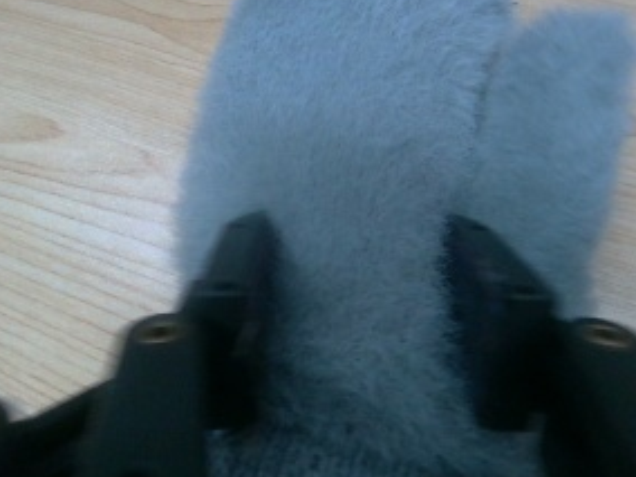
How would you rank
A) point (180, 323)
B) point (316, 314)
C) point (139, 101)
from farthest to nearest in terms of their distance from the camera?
point (139, 101) > point (316, 314) > point (180, 323)

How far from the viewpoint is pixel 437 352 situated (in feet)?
0.295

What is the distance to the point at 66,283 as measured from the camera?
0.124 meters

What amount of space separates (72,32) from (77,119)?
43 millimetres

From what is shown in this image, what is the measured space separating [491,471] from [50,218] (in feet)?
0.406

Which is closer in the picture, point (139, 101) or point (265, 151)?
point (265, 151)

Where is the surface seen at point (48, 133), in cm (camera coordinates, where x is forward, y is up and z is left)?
(14.8, 3.3, 8.4)

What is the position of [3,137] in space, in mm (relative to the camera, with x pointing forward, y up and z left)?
(147, 31, 98)

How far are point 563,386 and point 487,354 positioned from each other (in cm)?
1.3

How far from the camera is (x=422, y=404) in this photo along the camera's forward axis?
86 millimetres

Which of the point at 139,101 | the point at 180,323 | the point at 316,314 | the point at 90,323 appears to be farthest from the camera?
the point at 139,101

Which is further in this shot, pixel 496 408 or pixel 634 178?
pixel 634 178

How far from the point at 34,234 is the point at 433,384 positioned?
11.1cm

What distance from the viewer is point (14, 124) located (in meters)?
0.150

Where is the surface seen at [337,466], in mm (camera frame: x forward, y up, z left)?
(82, -38, -3)

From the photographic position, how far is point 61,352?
11.5cm

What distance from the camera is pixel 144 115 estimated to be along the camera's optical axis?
15.0cm

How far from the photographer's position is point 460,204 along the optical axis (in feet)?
0.348

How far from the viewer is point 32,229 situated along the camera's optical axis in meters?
0.132

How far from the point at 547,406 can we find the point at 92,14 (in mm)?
187

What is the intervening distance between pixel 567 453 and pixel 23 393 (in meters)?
0.112

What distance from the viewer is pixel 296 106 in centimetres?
12.4

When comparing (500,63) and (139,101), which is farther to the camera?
(139,101)
